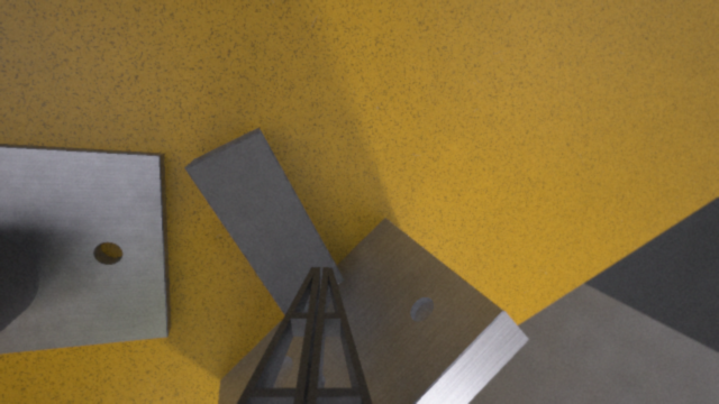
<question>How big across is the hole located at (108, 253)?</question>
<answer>1.2 centimeters</answer>
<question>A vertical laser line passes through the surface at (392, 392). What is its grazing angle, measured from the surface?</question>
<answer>0 degrees</answer>
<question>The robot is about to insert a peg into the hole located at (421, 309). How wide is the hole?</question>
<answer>1.2 centimeters</answer>
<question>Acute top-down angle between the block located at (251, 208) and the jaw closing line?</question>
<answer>64 degrees</answer>
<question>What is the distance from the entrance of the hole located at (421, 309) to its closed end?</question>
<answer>0.3 centimeters</answer>
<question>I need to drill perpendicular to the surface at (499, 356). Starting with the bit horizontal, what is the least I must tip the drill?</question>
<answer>90 degrees</answer>
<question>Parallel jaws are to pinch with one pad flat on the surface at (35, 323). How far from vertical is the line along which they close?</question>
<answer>0 degrees</answer>
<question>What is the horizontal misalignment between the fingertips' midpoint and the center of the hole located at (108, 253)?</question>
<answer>9.4 centimeters</answer>
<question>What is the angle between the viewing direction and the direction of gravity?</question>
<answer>24 degrees</answer>
